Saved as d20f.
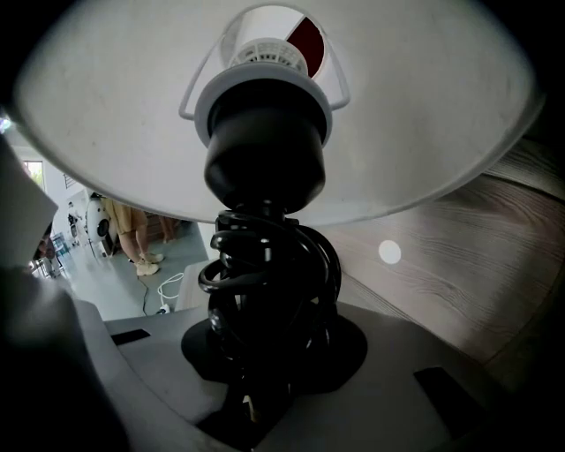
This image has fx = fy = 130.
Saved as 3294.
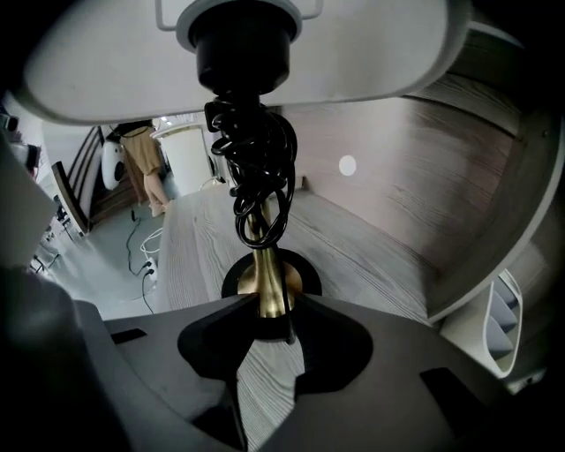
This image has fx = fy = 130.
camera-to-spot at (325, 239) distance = 0.27 m.
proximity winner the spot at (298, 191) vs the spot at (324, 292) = The spot at (324, 292).
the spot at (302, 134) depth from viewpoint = 0.38 m.
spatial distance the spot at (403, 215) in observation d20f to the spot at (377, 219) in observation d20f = 0.06 m.
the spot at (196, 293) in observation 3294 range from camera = 0.17 m.
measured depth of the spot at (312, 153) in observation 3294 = 0.38 m.
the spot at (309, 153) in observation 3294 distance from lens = 0.39 m.
